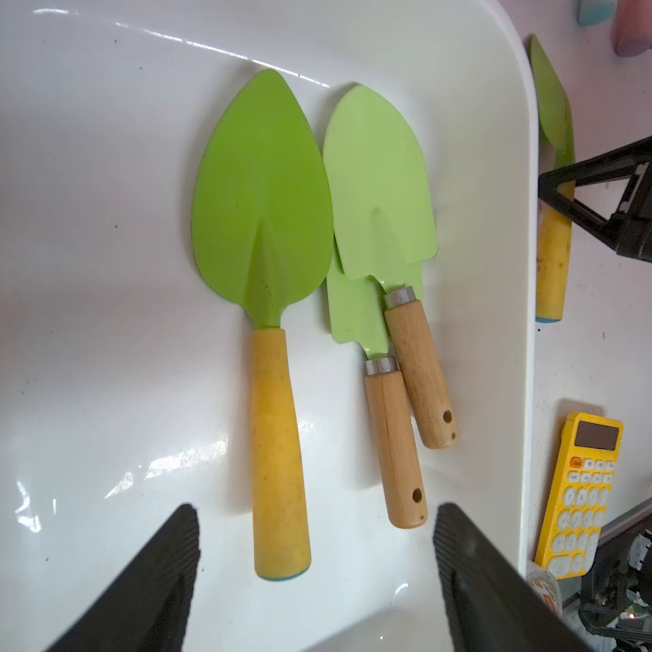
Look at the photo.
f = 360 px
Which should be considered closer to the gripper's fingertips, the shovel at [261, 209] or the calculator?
the shovel
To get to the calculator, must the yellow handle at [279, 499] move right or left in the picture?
right
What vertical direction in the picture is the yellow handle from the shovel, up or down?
down
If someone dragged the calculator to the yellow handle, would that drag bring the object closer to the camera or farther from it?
closer
